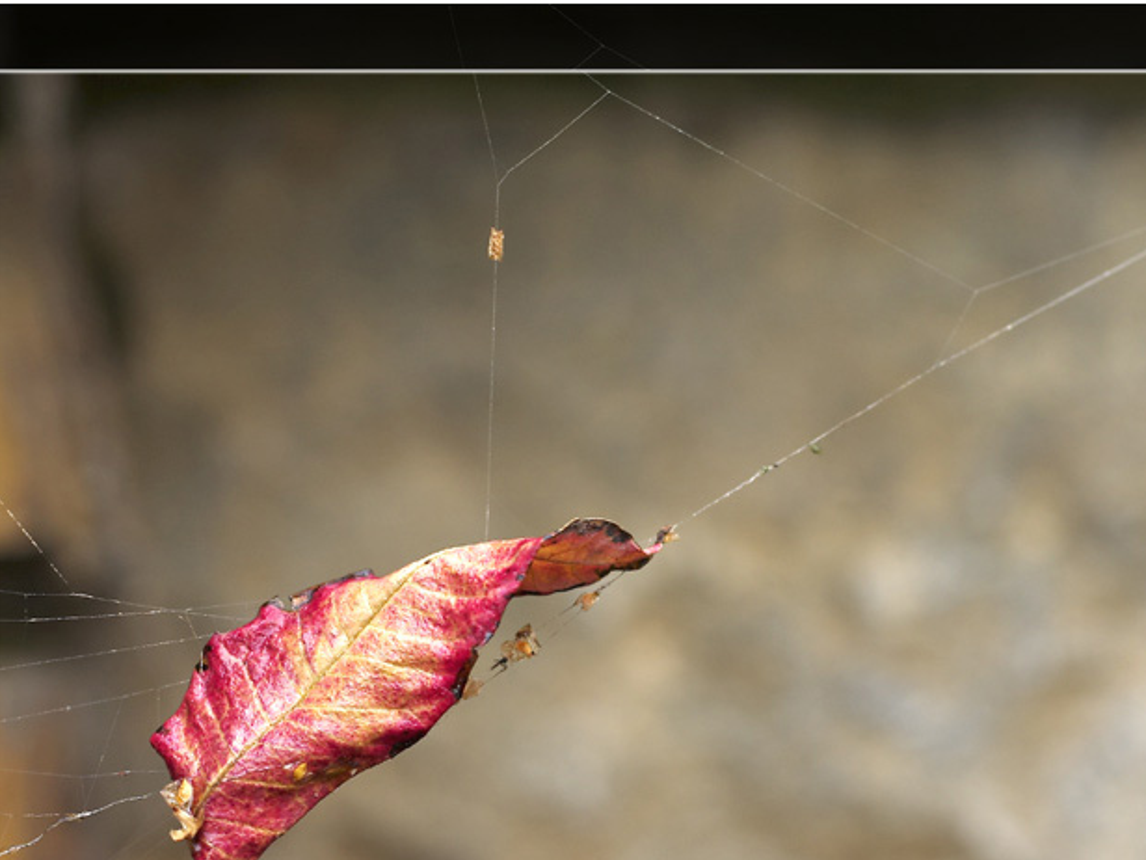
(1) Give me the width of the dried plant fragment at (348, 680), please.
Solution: Roughly 0.016m
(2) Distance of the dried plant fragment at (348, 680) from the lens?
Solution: Roughly 0.086m
